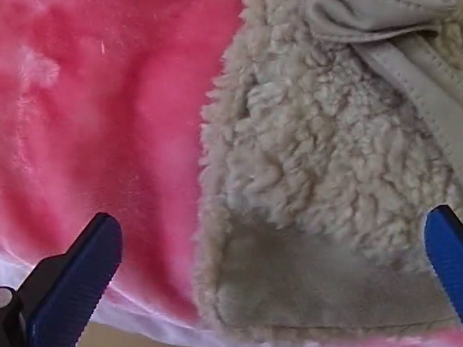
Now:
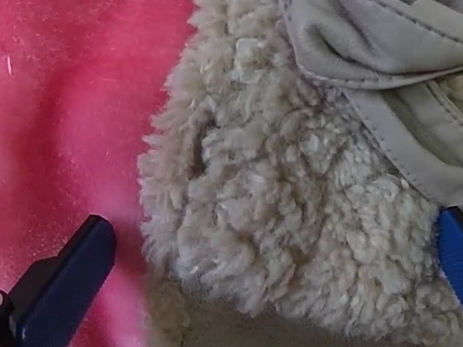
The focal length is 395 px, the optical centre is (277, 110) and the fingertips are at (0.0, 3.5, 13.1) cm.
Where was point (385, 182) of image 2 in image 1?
[380, 120]
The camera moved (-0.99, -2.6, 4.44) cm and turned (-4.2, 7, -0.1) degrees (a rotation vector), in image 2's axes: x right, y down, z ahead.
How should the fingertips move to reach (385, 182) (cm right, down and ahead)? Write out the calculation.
In image 1: (380, 120)
Lens distortion: small
Without the rotation = (380, 120) rotated by (4.2, -7, 0.1) degrees = (330, 91)
Shift in y = 91 - 182 = -91 px
Pixels from centre = 91 - 110 = -19 px
Depth = (focal length * move down - pixels from centre * move ahead) / shift = (395 * (-2.6) - (-19) * 4.44) / (-91) = (-1027 - (-84.36)) / (-91) = -942.64 / (-91) = 10.4 cm
Right of the camera ~ 3.0 cm
Down from the camera ~ 2.0 cm
Offset = (right, down, depth) - fingertips = (3.0, 2.0, 10.4) - (0.0, 3.5, 13.1) = (3.0, -1.5, -2.7) cm
Between the fingers? no
